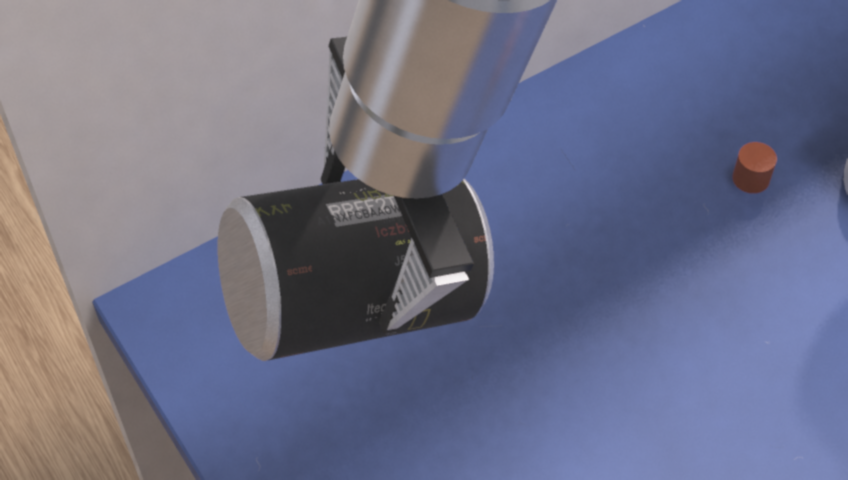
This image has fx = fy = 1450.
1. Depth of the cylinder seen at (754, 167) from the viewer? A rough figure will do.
1.04 m.
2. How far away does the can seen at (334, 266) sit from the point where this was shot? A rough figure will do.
0.62 m.
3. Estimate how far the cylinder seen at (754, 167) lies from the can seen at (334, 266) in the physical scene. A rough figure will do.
0.51 m.
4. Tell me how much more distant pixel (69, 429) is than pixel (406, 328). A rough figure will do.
0.99 m.
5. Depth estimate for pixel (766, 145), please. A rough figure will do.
1.05 m.
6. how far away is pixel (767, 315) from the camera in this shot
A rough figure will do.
1.00 m.
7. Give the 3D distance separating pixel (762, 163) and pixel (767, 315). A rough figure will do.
0.12 m.
